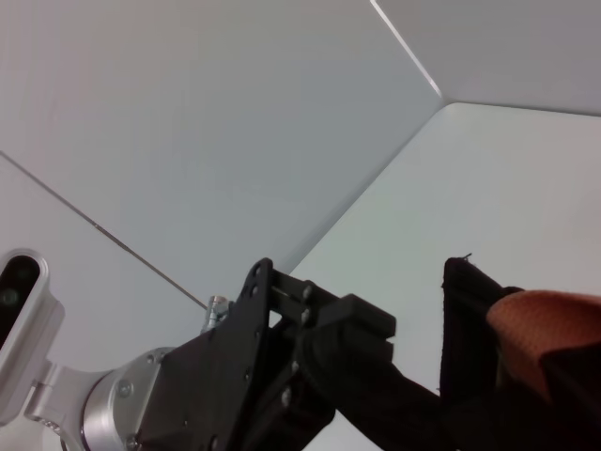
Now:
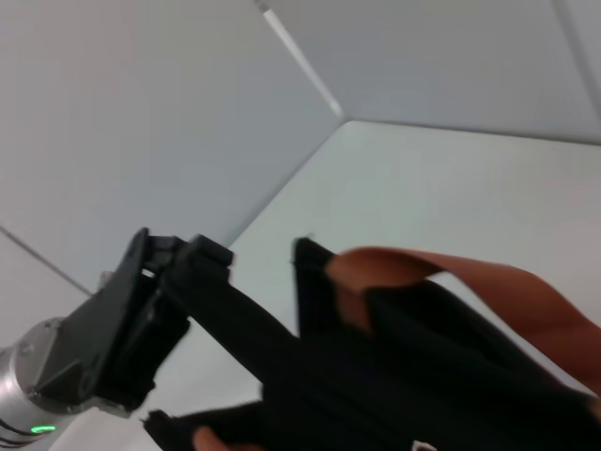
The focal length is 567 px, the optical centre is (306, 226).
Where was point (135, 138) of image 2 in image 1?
[228, 122]
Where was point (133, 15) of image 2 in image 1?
out of view
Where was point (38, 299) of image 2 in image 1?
[131, 289]
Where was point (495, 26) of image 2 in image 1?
out of view
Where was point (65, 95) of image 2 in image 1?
[157, 78]
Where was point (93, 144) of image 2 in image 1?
[186, 129]
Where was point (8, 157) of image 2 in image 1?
[102, 144]
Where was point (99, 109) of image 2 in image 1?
[191, 92]
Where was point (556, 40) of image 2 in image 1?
out of view
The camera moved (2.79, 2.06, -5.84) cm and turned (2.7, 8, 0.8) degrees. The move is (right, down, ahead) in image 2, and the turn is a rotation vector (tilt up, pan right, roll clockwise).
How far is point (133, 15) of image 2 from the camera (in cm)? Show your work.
In image 1: out of view, so can't triangulate
Depth by eye ≈ 66.9 cm
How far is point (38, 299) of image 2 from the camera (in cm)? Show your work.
In image 1: (131, 289)
Lens distortion: small
With the camera's turn undone = (131, 289) rotated by (-2.7, -8, -0.8) degrees = (39, 324)
Disparity in y = 324 - 299 = 25 px
Pixels from centre = 324 - 226 = 98 px
Depth = (focal length * move down - pixels from centre * move ahead) / disparity = (567 * 2.06 - 98 * (-5.84)) / 25 = (1168.02 - (-572.32)) / 25 = 1740.34 / 25 = 69.6 cm
